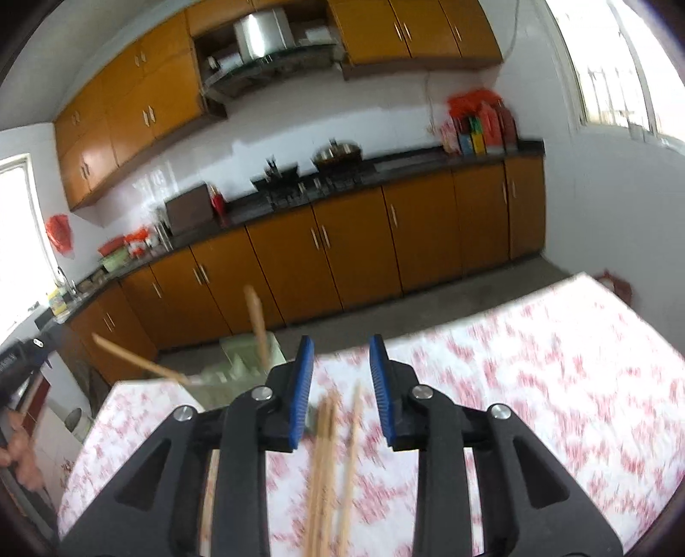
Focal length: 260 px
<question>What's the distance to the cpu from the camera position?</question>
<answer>I can't spot any cpu.</answer>
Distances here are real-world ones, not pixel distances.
<question>From point (401, 159), how far is point (183, 85)?</question>
<answer>1.62 meters</answer>
<question>Give a pixel on the holder, and its distance along the optical axis in m.</question>
<answer>(240, 364), 0.31 meters</answer>
